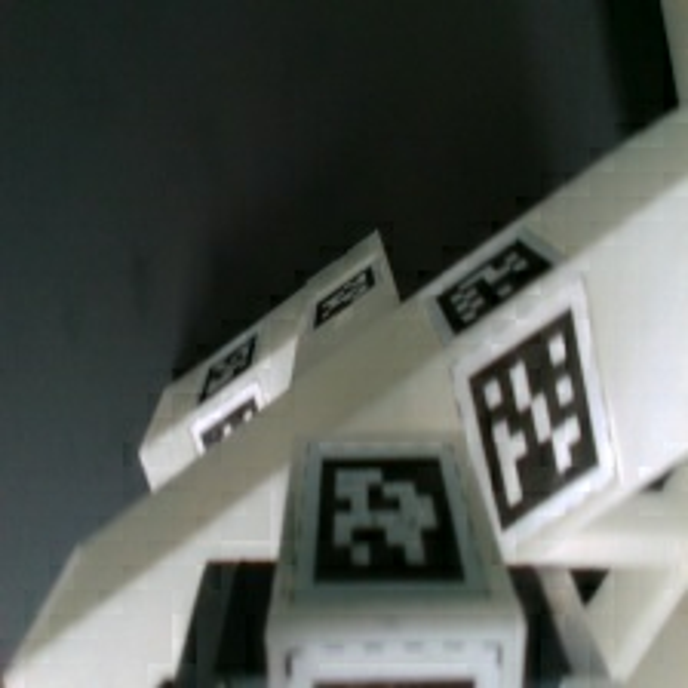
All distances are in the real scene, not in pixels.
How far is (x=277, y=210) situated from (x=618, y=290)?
0.400 feet

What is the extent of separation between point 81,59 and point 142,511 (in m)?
0.11

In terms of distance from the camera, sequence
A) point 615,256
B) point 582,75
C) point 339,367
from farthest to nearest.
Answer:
1. point 582,75
2. point 339,367
3. point 615,256

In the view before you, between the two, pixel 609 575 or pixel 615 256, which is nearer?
pixel 615 256

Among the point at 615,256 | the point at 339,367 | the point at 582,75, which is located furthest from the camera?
the point at 582,75

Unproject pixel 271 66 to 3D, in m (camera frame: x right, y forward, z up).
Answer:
(-0.028, 0.174, 0.055)

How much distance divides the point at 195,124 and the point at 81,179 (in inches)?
1.71

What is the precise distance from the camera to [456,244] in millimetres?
183

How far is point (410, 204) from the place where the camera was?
0.18 m

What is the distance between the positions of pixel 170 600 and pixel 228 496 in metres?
0.01

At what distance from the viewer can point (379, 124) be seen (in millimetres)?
177

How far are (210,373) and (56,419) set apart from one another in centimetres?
6.7

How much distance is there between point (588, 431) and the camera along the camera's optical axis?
0.295 ft

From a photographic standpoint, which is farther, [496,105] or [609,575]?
[496,105]

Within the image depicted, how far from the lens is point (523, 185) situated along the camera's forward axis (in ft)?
0.59

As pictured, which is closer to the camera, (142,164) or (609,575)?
(609,575)

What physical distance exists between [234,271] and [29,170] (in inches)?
2.99

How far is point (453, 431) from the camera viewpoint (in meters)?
0.09

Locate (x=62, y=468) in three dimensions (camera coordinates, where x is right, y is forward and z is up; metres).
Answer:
(-0.113, 0.193, -0.029)

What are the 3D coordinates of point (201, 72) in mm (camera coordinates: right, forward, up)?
(-53, 173, 53)

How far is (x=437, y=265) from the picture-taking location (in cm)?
18.4

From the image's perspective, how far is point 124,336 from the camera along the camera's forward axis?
0.612ft

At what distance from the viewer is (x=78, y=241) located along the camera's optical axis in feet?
0.59
